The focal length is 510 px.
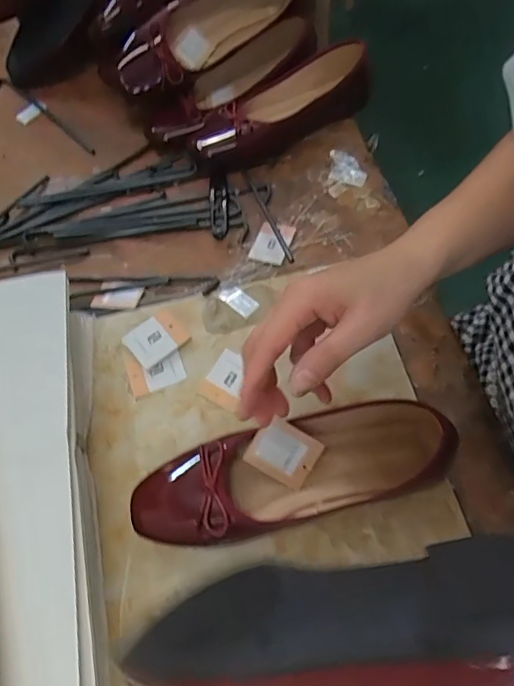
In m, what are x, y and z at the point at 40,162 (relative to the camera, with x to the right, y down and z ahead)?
(-0.283, -0.236, 0.667)

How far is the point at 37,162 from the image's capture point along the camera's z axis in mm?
663

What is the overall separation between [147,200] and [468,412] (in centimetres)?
40.5

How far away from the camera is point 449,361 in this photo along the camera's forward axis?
46.6 cm

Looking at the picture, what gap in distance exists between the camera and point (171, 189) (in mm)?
590

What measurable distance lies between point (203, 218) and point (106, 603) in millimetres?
383

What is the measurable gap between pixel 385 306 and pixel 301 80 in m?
0.428

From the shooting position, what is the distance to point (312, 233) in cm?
54.3

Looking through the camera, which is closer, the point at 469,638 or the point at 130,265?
the point at 469,638

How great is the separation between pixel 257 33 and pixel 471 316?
1.383 ft

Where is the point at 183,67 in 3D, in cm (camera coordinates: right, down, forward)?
(-8.5, -32.2, 59.4)

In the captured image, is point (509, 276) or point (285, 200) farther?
point (285, 200)

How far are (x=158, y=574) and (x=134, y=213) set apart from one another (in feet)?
1.223

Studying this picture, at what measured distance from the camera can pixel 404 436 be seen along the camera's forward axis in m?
0.414

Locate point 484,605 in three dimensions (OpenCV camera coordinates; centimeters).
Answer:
(8.6, 9.9, 19.2)

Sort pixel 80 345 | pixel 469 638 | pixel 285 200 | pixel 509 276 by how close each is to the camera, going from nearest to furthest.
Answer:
pixel 469 638
pixel 509 276
pixel 80 345
pixel 285 200

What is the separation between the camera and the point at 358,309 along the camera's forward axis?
0.308 m

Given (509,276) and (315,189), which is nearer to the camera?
(509,276)

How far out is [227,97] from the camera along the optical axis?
672 mm

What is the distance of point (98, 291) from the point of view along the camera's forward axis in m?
0.529

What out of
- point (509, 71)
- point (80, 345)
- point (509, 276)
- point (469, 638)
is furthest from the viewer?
point (80, 345)

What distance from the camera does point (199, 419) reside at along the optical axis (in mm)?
450

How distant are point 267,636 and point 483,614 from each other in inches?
3.59
